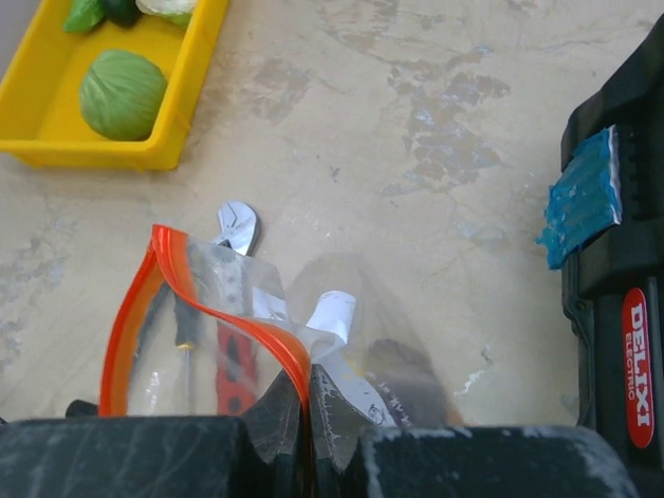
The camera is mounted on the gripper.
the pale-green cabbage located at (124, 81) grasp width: 8.2 cm
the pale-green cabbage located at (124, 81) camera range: 47.5 cm
